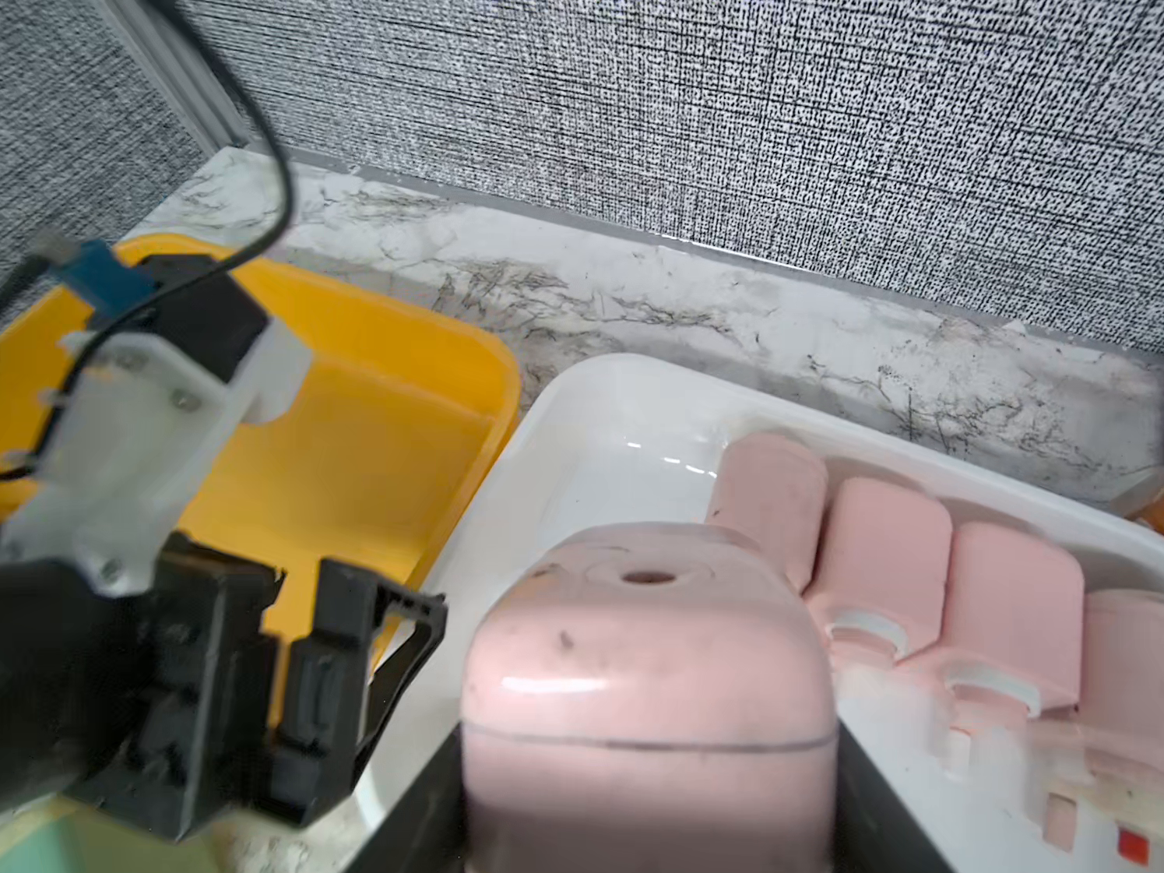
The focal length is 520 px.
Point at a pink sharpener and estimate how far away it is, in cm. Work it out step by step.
Pixel: (621, 812)
Endpoints: (462, 729), (836, 729)
Apparent span = 836 - 462 = 374 px
Actual span ~ 4.8 cm
Depth = focal length * actual span / apparent span = 520 * 4.8 / 374 = 6.7 cm
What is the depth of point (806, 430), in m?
0.284
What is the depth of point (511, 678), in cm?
6.6
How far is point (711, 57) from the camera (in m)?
0.384
